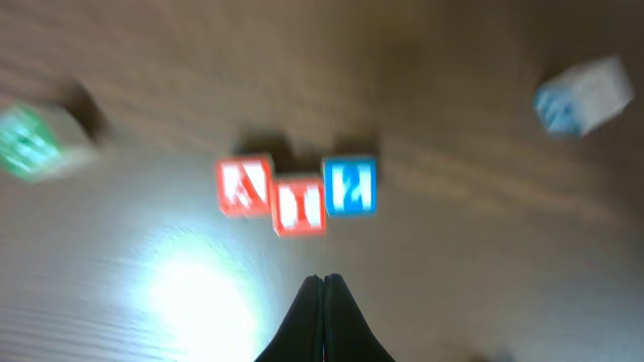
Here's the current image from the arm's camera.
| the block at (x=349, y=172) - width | 30 mm |
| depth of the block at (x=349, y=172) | 186 mm |
